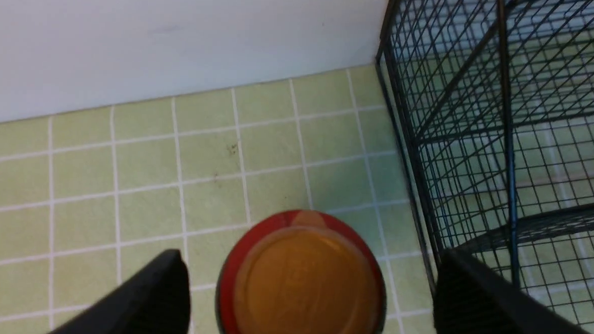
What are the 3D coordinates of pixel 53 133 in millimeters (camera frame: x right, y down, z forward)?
(-192, -26, 363)

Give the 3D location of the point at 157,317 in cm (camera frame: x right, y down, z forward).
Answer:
(-2.9, 3.1, 9.6)

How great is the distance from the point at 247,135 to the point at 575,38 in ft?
0.926

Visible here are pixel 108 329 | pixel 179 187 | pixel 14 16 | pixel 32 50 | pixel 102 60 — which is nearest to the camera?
pixel 108 329

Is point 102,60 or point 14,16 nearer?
point 14,16

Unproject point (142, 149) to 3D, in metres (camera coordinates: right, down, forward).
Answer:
(-0.121, -0.014, 0.358)

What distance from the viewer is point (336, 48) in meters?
0.346

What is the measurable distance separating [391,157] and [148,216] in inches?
7.45

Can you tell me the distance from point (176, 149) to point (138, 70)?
0.212ft

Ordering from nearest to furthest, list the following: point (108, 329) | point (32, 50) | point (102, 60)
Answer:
point (108, 329) < point (32, 50) < point (102, 60)

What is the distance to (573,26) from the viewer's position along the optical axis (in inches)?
14.90

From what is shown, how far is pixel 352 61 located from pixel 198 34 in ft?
0.422

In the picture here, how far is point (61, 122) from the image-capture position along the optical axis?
366mm

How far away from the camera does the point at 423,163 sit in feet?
1.019

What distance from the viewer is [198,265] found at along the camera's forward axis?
331 millimetres

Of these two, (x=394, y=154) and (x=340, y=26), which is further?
(x=394, y=154)

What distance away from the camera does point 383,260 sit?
328mm

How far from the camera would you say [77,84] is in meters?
0.337

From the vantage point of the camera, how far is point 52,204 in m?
0.346

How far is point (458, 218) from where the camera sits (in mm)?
329

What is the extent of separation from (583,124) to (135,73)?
34.3cm

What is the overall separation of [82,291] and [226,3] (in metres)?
0.223

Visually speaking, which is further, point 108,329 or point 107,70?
point 107,70
